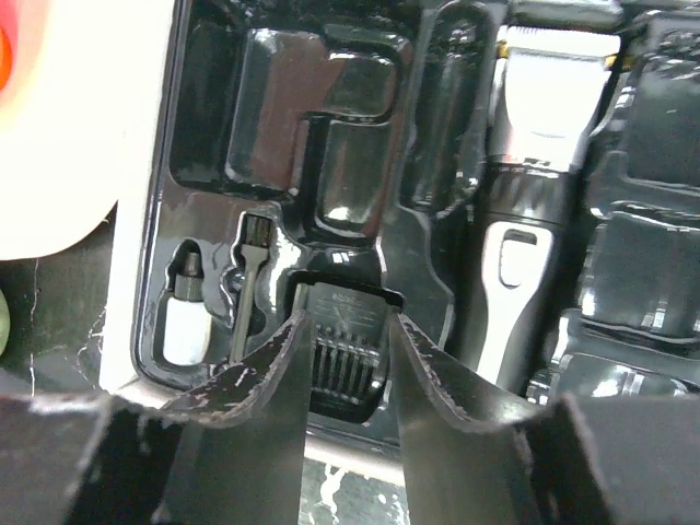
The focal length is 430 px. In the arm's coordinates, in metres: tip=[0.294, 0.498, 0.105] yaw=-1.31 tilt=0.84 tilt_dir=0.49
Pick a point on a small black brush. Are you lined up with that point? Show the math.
Small black brush: at (258, 226)
Going straight down, the gripper lands at: (372, 306)
Gap right in the image ~ -0.049 m
Gap up in the image ~ 0.035 m
Image right, in the arm's axes = (cos(yaw), sin(yaw)) = (cos(-1.31), sin(-1.31)) = (0.258, -0.966)
Image up, in the arm's axes = (-sin(yaw), cos(yaw)) = (0.966, 0.258)
Move = gap right * image right + gap up * image up = -0.049 * (0.258, -0.966) + 0.035 * (0.966, 0.258) = (0.021, 0.056) m
Goal = tip + move = (0.294, 0.498) + (0.021, 0.056) = (0.315, 0.554) m
Distance to move = sqrt(0.021**2 + 0.056**2) = 0.060 m
Lined up (within 0.02 m)? 0.060 >= 0.02, so no
